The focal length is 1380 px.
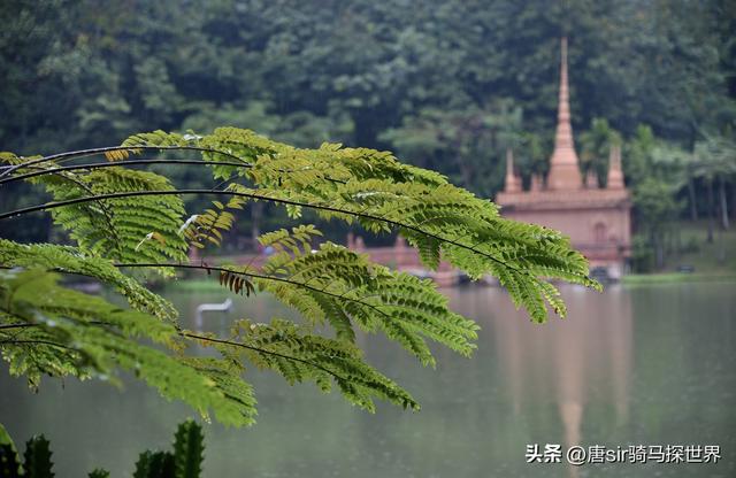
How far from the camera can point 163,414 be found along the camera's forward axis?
10812mm

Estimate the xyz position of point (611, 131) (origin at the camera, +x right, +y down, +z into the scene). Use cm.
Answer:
(596, -263, 3378)

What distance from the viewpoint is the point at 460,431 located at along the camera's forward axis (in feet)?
31.3

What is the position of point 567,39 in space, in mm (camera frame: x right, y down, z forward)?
(5281, -5281, 36500)

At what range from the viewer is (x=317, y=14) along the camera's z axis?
1441 inches

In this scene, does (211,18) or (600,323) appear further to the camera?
(211,18)

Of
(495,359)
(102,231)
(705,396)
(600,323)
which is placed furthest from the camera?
(600,323)

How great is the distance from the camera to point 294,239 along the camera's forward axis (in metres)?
3.21

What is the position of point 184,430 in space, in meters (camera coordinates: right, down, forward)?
(-0.34, 0.36, 2.57)

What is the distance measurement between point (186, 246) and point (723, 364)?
10.6m

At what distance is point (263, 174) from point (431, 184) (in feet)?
1.18

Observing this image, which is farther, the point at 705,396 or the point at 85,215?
the point at 705,396

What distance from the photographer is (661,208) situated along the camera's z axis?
30.0m

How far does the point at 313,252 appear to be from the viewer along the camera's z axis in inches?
118

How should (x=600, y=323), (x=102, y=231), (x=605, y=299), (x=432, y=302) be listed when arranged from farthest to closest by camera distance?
(x=605, y=299)
(x=600, y=323)
(x=102, y=231)
(x=432, y=302)

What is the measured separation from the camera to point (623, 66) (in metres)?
38.3

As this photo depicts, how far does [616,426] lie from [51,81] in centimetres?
2467

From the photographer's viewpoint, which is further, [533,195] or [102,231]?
[533,195]

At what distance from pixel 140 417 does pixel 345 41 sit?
25379 millimetres

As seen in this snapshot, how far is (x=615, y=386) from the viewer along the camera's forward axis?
11953 mm

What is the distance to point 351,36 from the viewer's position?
35.3m

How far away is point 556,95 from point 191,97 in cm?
951

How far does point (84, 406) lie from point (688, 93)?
28095 millimetres
